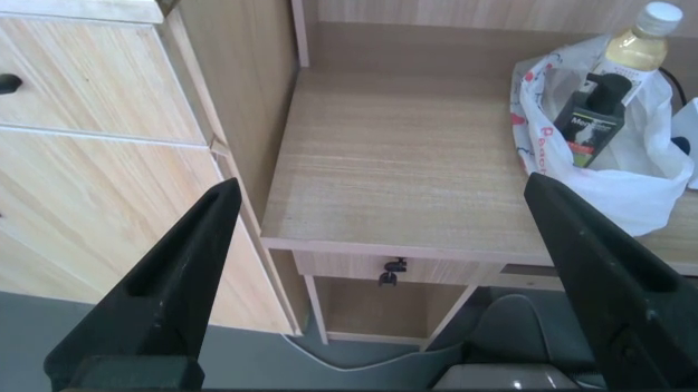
[request] The bag at (615,174) vs the spot at pixel (313,127): is the first one nearer the camera? (yes/no)
[reply] Yes
[request] The spot at pixel (28,162) vs the spot at pixel (623,279): is the first one nearer the camera? (yes/no)
[reply] No
[request] The spot at pixel (102,240) vs the spot at pixel (261,98): is the first one nearer the camera? (yes/no)
[reply] No
[request] The spot at pixel (630,62) vs the spot at pixel (29,198): is the first one nearer the camera? (yes/no)
[reply] Yes
[request] Using depth, how far is the spot at pixel (313,127) from the bag at (615,174)?
[reply] The spot at pixel (313,127) and the bag at (615,174) are 37.8 cm apart.
